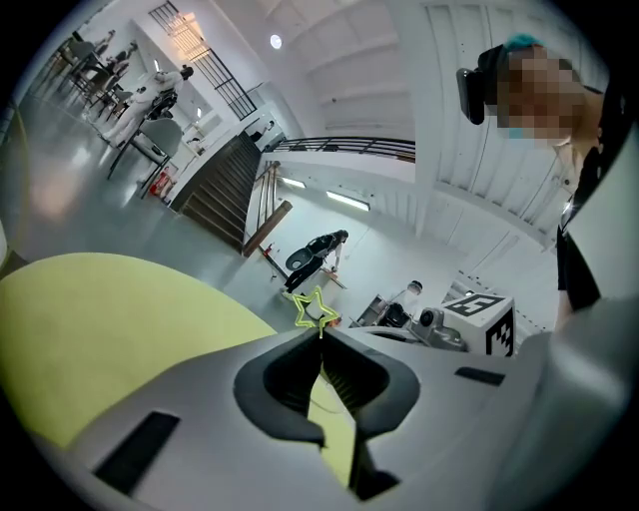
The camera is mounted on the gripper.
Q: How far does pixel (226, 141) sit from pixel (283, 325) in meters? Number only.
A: 2.90
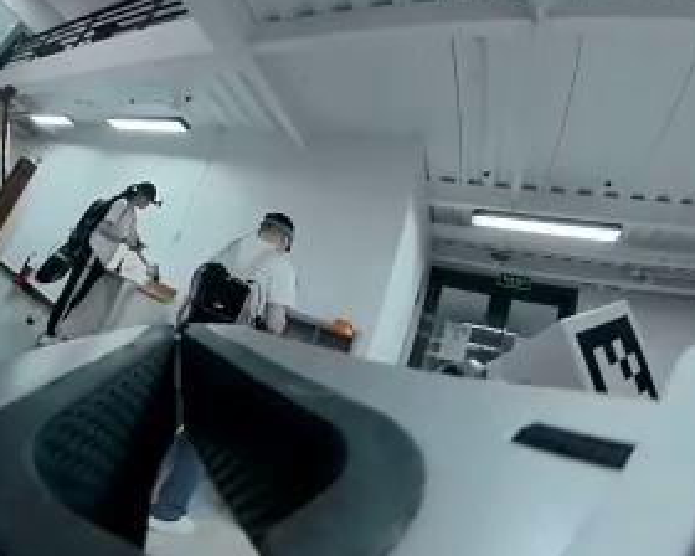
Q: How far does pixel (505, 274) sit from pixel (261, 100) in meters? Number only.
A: 3.36
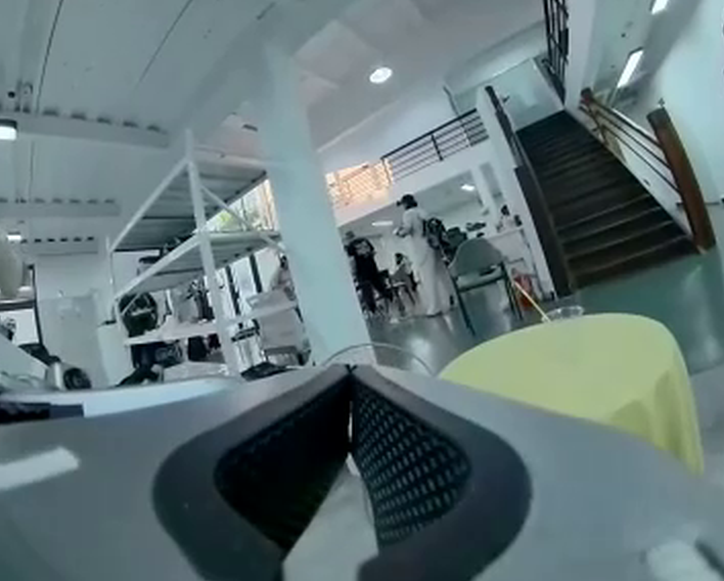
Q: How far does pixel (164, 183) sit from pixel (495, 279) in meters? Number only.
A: 2.60
